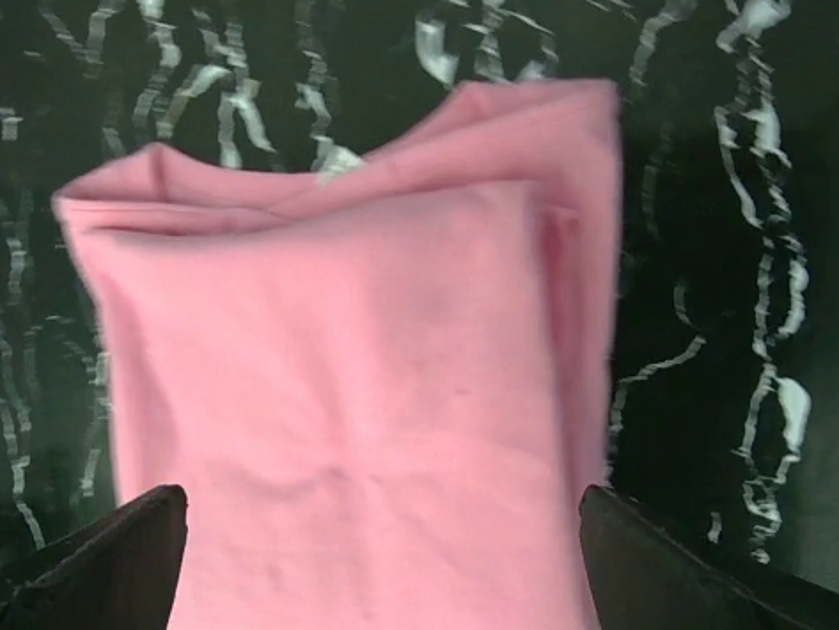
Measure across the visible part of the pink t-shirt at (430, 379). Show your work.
Actual span ≈ 21.7 cm
Endpoints: (112, 379), (607, 379)
Span in pixels = 607 - 112 = 495 px
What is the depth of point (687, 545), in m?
0.106
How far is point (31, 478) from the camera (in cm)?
38.4
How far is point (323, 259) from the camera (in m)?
0.272
